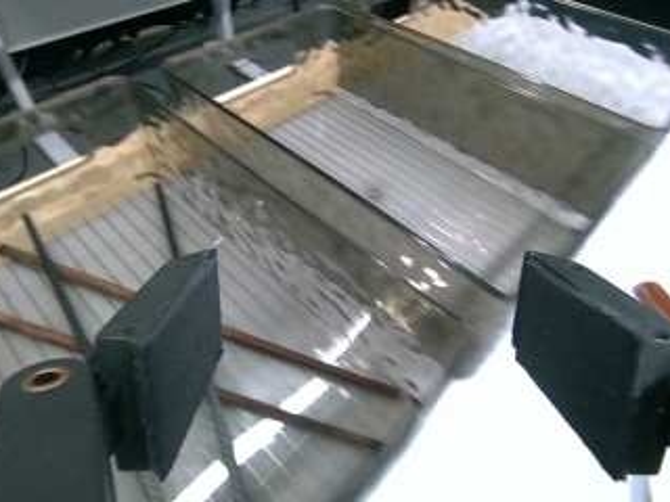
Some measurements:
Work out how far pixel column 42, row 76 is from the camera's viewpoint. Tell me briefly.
I'd say 1557 mm.
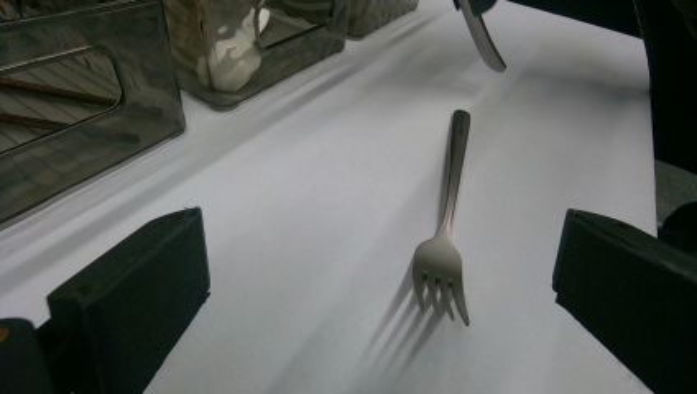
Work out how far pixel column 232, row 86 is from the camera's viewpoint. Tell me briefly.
I'd say 226 mm.
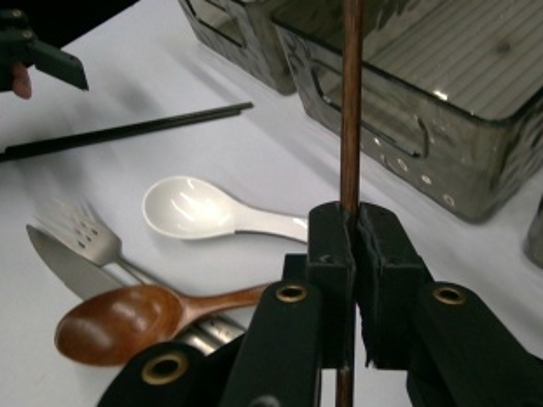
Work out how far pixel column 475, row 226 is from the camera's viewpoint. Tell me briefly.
I'd say 188 mm.
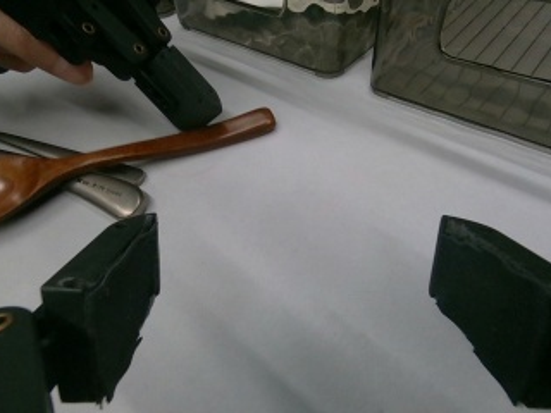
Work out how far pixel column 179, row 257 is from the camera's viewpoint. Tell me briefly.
I'd say 154 mm.
